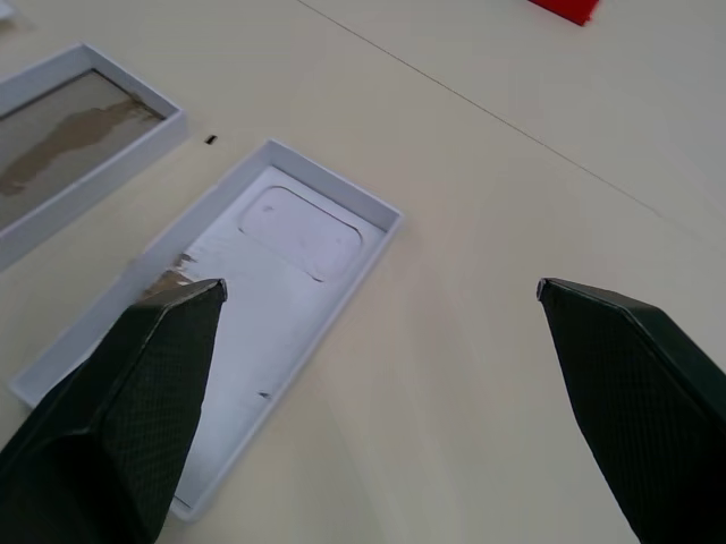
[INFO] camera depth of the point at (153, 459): 66 millimeters
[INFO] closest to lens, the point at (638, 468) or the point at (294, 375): The point at (638, 468)
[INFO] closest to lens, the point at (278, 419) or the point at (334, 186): The point at (278, 419)
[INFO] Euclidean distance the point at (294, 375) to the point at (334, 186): 128 millimeters
